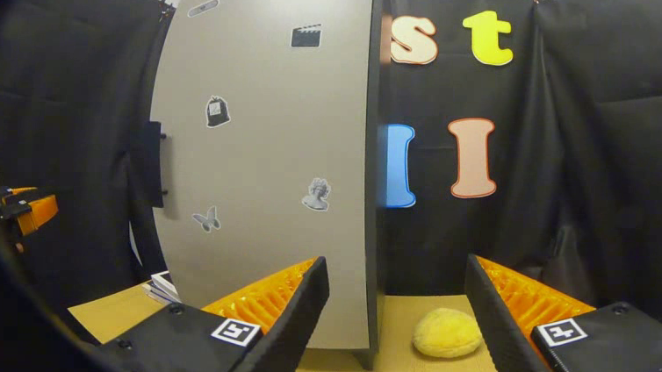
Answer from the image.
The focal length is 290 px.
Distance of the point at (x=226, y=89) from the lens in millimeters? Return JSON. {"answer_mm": 436}
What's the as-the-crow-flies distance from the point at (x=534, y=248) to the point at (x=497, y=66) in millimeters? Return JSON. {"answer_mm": 792}
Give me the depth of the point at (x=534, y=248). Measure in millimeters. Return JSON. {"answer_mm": 777}
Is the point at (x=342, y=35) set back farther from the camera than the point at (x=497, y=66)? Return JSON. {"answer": false}
